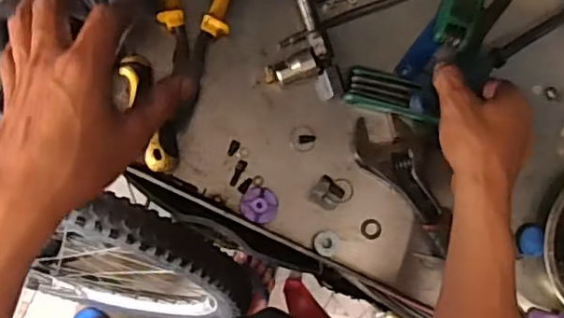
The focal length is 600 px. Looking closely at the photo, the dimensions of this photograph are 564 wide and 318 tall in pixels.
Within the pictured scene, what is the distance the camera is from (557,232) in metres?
0.59

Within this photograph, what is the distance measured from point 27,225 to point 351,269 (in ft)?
1.03

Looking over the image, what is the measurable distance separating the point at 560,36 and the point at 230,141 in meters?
0.36

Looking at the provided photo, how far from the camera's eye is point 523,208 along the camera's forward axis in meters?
0.58

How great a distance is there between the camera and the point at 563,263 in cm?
58.3

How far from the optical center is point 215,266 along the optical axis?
86.6 centimetres

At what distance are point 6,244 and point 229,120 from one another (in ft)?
0.86

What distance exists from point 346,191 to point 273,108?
10.5 centimetres

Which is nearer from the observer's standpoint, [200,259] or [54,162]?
[54,162]

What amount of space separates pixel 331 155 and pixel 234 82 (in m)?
0.11

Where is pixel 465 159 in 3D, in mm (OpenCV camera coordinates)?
(144, 1, 462)

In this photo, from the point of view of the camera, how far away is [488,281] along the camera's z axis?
0.42 metres

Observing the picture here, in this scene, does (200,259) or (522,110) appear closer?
(522,110)

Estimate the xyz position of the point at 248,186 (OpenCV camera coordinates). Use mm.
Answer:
(-31, 25, 559)

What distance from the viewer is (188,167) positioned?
1.847 feet

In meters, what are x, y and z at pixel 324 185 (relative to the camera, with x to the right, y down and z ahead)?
(0.040, 0.024, 0.547)

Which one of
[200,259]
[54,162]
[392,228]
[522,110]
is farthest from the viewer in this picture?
[200,259]

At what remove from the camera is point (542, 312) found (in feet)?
1.87

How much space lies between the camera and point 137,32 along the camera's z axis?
1.808 ft

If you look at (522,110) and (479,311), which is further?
(522,110)

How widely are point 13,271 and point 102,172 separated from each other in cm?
7.3

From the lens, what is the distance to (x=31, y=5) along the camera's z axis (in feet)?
1.29

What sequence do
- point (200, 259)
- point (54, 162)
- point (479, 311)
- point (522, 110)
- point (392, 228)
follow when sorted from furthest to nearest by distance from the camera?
1. point (200, 259)
2. point (392, 228)
3. point (522, 110)
4. point (479, 311)
5. point (54, 162)
